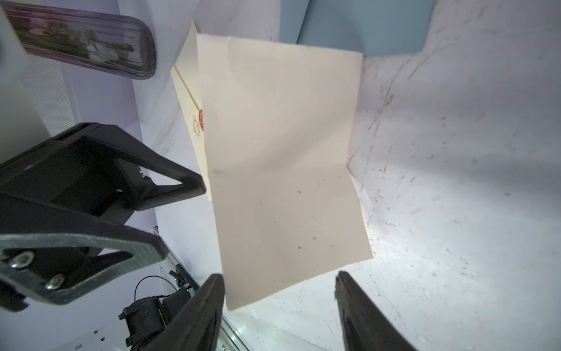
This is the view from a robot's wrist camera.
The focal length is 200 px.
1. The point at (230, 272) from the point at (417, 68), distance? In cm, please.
approx 15.3 centimeters
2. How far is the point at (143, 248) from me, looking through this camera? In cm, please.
I'd estimate 9.7 centimeters.
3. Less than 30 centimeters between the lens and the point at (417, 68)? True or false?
true
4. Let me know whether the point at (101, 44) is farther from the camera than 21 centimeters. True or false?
true
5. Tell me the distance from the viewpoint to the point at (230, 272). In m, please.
Roughly 0.105 meters.
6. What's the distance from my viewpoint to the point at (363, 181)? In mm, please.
About 152 millimeters from the camera.
